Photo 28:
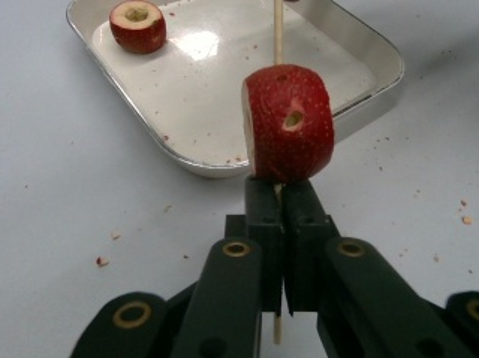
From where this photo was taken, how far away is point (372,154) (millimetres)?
~166 mm
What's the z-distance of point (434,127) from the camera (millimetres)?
~182 mm
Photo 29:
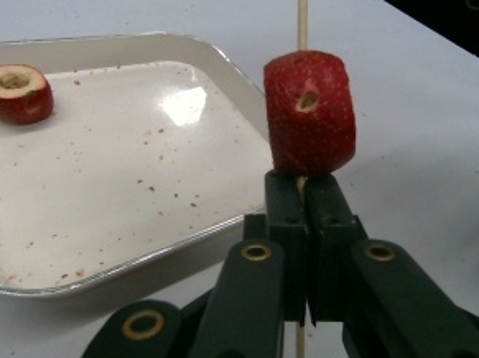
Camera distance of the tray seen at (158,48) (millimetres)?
~236 mm
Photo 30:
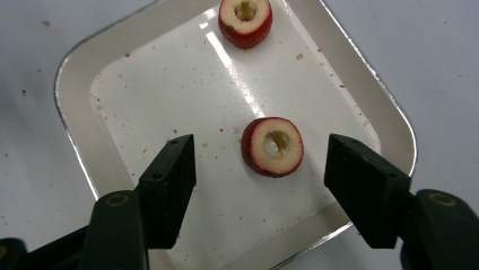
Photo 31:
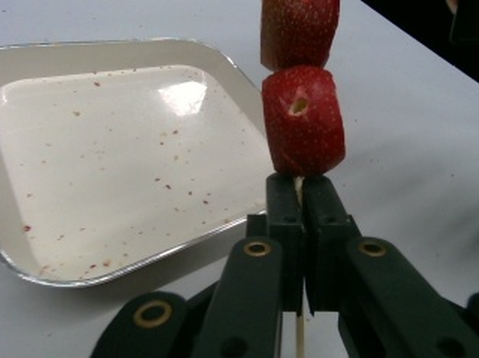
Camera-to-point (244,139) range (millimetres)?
~204 mm
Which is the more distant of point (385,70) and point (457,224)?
point (385,70)
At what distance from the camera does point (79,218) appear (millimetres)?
~146 mm
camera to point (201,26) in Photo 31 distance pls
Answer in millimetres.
~295 mm
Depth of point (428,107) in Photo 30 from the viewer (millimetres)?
~136 mm
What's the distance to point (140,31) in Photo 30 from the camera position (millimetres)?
~143 mm
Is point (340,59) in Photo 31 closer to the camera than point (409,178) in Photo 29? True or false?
false
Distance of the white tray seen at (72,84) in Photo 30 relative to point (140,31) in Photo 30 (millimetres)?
~49 mm
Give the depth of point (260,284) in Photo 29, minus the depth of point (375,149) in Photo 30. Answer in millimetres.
-70 mm
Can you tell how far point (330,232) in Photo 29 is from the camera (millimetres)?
~73 mm
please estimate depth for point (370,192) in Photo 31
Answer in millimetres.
~205 mm
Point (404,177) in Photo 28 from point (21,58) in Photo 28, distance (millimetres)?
~212 mm
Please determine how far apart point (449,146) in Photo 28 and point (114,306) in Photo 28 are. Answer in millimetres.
~184 mm
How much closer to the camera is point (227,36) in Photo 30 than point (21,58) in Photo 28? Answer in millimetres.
42 mm
